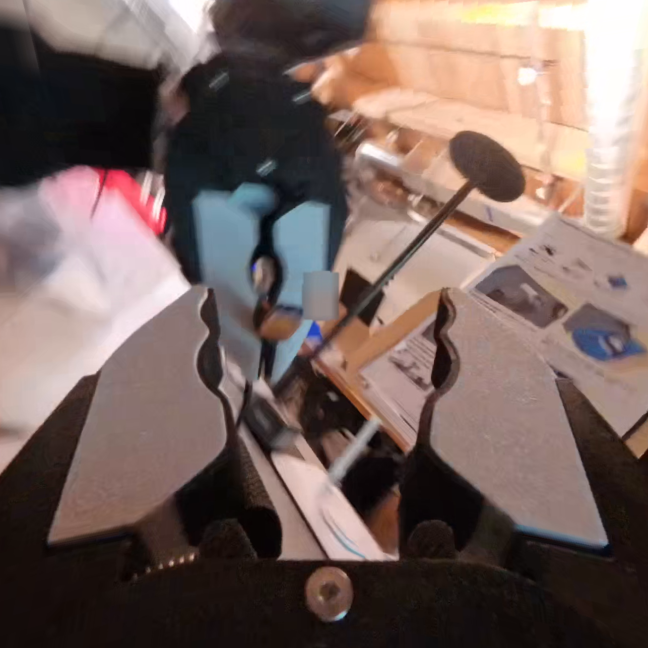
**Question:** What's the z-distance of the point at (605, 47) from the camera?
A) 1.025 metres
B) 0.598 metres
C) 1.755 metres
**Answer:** C) 1.755 metres

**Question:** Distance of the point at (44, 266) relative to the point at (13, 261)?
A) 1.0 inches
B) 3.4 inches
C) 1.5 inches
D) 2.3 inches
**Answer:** A) 1.0 inches

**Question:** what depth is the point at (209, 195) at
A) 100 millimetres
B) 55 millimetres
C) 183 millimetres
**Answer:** C) 183 millimetres

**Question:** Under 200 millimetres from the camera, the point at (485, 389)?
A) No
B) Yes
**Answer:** B) Yes

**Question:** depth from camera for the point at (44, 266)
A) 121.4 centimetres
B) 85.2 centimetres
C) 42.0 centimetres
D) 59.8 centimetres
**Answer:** C) 42.0 centimetres

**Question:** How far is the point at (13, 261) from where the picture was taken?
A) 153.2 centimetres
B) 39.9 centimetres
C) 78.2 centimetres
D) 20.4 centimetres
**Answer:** B) 39.9 centimetres

